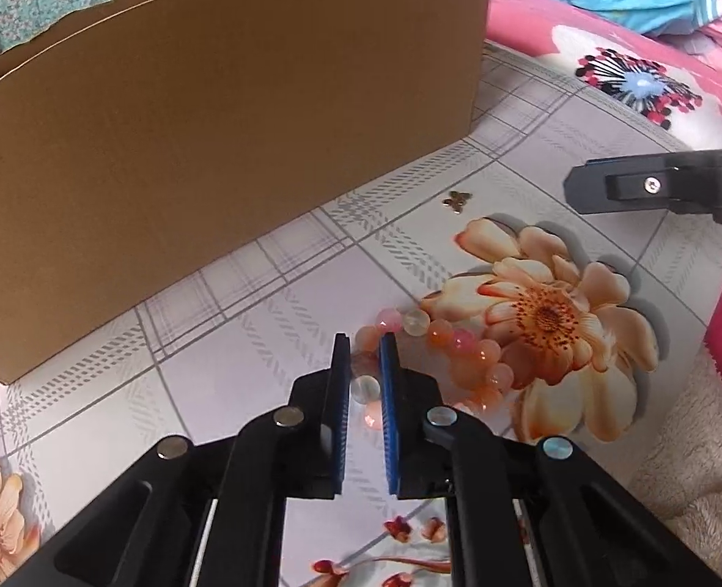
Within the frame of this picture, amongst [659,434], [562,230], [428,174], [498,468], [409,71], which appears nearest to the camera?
[498,468]

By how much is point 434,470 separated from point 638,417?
10.1cm

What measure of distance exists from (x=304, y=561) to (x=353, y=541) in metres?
0.017

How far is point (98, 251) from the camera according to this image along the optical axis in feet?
0.379

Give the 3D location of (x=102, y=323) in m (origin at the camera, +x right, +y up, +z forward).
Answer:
(-0.117, -0.017, 0.140)

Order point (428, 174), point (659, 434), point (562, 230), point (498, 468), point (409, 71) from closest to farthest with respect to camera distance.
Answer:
point (498, 468) < point (659, 434) < point (409, 71) < point (562, 230) < point (428, 174)

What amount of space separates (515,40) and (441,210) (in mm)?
258

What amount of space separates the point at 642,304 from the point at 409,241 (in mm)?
116

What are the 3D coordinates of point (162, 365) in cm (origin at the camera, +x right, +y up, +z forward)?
(-7.9, -3.0, 13.3)

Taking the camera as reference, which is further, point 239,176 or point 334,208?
point 334,208

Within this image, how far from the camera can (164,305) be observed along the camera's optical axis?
0.487 ft

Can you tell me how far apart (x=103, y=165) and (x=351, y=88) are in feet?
0.323

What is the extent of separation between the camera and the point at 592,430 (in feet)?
0.368

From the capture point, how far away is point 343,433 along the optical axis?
0.268ft

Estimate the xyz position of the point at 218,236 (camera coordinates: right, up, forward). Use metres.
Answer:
(-0.061, 0.023, 0.152)

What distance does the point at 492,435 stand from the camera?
0.242 ft

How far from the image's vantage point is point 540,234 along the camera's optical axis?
0.164 metres

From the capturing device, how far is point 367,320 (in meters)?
0.143

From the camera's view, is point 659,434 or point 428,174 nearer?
point 659,434

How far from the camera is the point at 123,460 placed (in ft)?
0.362

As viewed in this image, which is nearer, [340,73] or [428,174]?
[340,73]

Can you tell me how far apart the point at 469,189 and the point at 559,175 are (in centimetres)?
5.8

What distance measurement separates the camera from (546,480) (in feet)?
0.196
